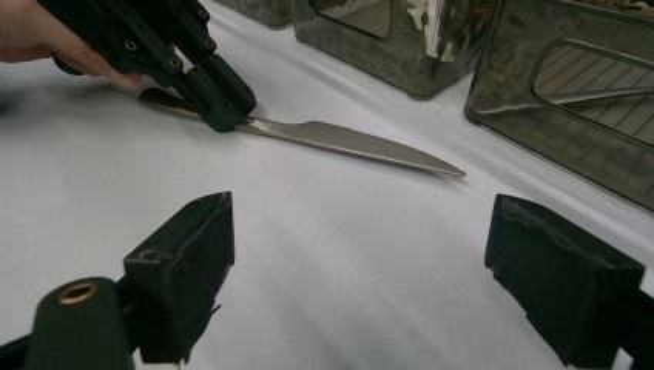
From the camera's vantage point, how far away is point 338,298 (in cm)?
13.9

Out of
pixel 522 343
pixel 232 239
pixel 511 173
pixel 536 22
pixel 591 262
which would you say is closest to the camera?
pixel 591 262

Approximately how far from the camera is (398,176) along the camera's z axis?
183mm

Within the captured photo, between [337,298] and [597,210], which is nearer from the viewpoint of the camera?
[337,298]

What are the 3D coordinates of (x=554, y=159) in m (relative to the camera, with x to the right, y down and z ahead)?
(0.122, -0.014, 0.178)

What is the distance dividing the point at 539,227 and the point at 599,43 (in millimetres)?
114

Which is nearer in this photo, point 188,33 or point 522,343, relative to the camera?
point 522,343

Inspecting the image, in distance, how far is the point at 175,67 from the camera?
7.39 inches

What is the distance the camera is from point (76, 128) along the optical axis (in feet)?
0.767

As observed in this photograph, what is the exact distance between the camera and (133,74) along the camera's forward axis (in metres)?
0.208

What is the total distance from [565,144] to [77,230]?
0.830ft

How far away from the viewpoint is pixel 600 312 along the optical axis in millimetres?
62

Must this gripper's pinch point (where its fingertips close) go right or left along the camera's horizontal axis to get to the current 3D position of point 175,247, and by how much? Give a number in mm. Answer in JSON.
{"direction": "left", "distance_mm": 38}

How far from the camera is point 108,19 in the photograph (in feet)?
0.567

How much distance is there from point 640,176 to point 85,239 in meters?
0.265

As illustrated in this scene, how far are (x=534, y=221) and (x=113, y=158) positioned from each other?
22.7cm

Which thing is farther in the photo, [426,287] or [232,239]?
[426,287]

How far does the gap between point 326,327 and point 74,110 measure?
0.250 metres

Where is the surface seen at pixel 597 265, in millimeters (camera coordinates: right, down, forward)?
(50, 15, 61)

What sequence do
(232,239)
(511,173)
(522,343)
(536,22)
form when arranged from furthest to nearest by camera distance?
(511,173) > (536,22) > (522,343) > (232,239)

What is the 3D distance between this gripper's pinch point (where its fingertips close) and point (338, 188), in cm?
6.7

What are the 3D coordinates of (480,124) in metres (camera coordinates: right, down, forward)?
(0.094, -0.037, 0.205)

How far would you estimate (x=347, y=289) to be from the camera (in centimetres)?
14.2

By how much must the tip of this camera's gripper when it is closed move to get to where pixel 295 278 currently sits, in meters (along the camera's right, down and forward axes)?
(-0.022, 0.034, 0.034)

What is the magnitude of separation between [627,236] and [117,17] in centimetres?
27.0

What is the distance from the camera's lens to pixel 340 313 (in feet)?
0.442

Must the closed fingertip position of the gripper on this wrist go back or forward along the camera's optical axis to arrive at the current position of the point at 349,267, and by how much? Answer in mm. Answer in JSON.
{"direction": "forward", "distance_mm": 36}
